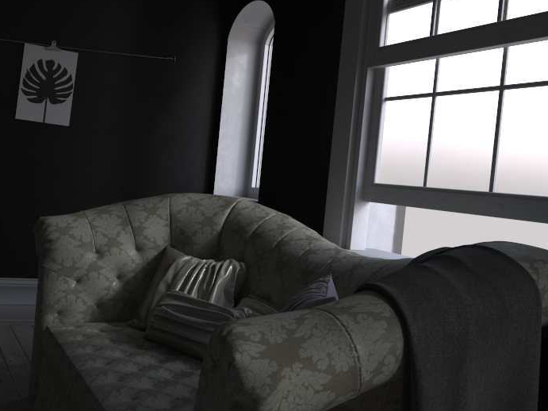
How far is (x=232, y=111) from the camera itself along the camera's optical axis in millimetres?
5863

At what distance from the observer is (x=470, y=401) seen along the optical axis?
5.10ft

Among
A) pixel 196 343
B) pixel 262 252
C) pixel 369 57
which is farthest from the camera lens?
pixel 369 57

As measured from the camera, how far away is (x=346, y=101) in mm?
3930

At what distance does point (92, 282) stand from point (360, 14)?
204cm

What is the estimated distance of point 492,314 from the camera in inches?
62.8

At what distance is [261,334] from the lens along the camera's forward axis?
1.44 m

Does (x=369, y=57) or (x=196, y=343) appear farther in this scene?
(x=369, y=57)

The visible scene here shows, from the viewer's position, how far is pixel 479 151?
3170 millimetres

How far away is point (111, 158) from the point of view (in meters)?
5.50

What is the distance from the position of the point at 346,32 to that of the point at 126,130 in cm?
227

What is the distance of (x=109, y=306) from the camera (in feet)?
12.0

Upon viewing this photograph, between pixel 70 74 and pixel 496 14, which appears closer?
pixel 496 14

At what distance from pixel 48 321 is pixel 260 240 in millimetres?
1152

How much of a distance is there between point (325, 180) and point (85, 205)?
2.12m

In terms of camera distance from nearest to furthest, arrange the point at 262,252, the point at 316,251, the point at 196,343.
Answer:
the point at 196,343
the point at 316,251
the point at 262,252

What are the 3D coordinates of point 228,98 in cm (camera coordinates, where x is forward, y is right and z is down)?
(583, -38, -89)

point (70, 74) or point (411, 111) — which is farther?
point (70, 74)

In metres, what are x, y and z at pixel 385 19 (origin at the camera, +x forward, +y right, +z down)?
(3.75, 0.59, -0.98)

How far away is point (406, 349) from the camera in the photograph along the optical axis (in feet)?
4.86

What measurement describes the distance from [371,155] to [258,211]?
684 mm

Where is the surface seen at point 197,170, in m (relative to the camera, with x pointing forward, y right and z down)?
(5.86, -0.64, -0.29)

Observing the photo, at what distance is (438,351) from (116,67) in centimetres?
449
